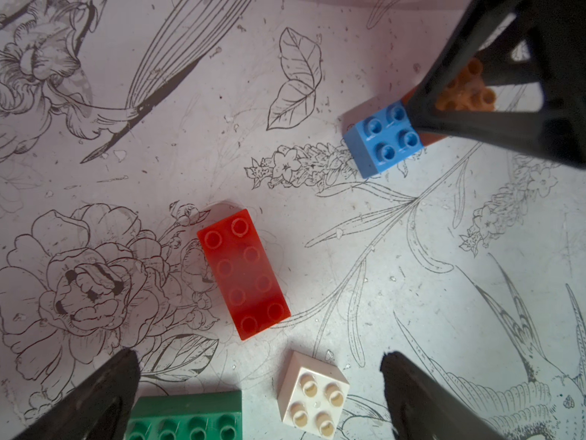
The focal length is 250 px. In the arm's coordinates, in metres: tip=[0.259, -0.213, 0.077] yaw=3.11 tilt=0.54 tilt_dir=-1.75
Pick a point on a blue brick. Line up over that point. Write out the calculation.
Blue brick: pixel (383, 138)
Spot straight below the gripper: (255, 324)
Gap right in the image ~ 0.077 m
Gap up in the image ~ 0.101 m
Image right, in the arm's axes = (cos(yaw), sin(yaw)) = (cos(3.11), sin(3.11)) = (-1.000, 0.032)
Image up, in the arm's axes = (-sin(yaw), cos(yaw)) = (-0.032, -1.000)
Move = gap right * image right + gap up * image up = 0.077 * (-1.000, 0.032) + 0.101 * (-0.032, -1.000) = (-0.080, -0.099) m
Target = tip + move = (0.259, -0.213) + (-0.080, -0.099) = (0.179, -0.312) m
Length of the move = sqrt((-0.080)**2 + (-0.099)**2) = 0.127 m
Lined up to begin with (within 0.02 m)? 0.127 >= 0.02, so no
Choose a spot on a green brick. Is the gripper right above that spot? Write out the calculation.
Green brick: pixel (195, 422)
Spot straight below the gripper: (255, 324)
Gap right in the image ~ -0.033 m
Gap up in the image ~ -0.051 m
Image right, in the arm's axes = (cos(yaw), sin(yaw)) = (cos(3.11), sin(3.11)) = (-1.000, 0.032)
Image up, in the arm's axes = (-sin(yaw), cos(yaw)) = (-0.032, -1.000)
Move = gap right * image right + gap up * image up = -0.033 * (-1.000, 0.032) + (-0.051) * (-0.032, -1.000) = (0.035, 0.050) m
Target = tip + move = (0.259, -0.213) + (0.035, 0.050) = (0.294, -0.163) m
Length of the move = sqrt(0.035**2 + 0.050**2) = 0.061 m
Lined up (within 0.02 m)? 0.061 >= 0.02, so no
